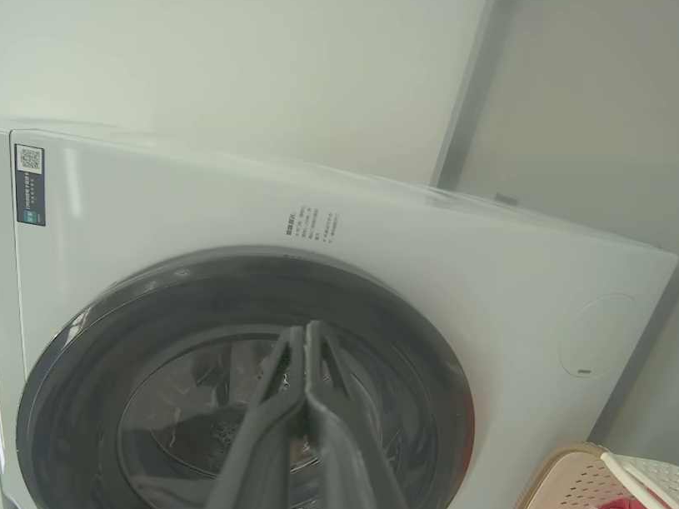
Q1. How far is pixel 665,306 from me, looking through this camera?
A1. around 47.7 cm

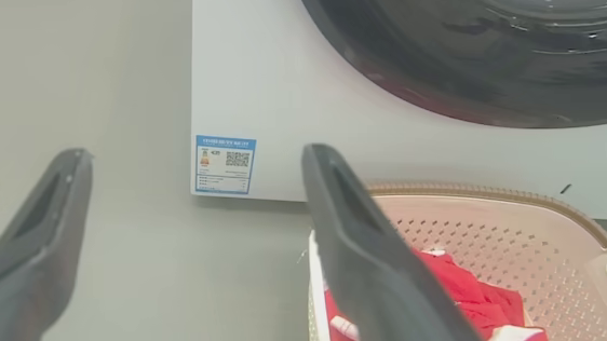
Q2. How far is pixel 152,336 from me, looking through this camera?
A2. around 58.1 cm

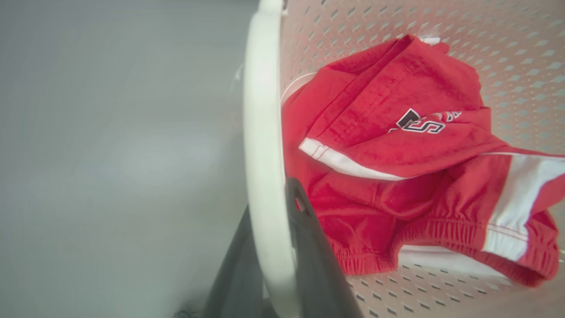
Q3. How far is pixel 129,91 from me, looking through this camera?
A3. around 29.4 cm

